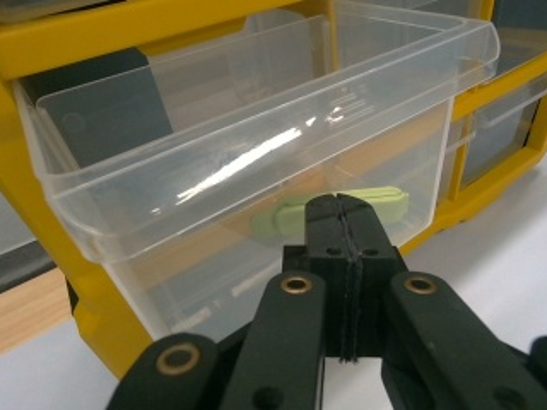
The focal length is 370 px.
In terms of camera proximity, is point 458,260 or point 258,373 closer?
point 258,373

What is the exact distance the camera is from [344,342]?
8.4 cm

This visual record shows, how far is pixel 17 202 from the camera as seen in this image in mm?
121

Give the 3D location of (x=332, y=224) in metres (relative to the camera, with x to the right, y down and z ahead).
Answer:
(0.016, 0.005, 0.098)

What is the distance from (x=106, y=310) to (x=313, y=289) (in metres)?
0.112

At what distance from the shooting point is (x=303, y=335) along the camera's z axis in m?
0.060

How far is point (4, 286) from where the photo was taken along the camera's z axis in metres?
1.309

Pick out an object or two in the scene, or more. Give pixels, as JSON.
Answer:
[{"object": "pulled-out drawer", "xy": [258, 161]}]

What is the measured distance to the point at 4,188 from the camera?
4.65 inches

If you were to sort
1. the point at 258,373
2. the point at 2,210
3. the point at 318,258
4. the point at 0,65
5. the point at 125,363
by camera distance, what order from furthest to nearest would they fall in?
the point at 2,210 → the point at 125,363 → the point at 0,65 → the point at 318,258 → the point at 258,373

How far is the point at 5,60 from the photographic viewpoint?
0.105 m

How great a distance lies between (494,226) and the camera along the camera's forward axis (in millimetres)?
307

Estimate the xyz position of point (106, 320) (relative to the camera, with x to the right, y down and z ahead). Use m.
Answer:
(-0.068, 0.047, 0.155)

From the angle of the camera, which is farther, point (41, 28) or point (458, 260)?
point (458, 260)

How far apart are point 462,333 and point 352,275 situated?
0.027 m

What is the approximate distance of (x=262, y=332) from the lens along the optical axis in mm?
61

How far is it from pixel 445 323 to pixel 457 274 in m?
0.245

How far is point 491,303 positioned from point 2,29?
0.297 meters
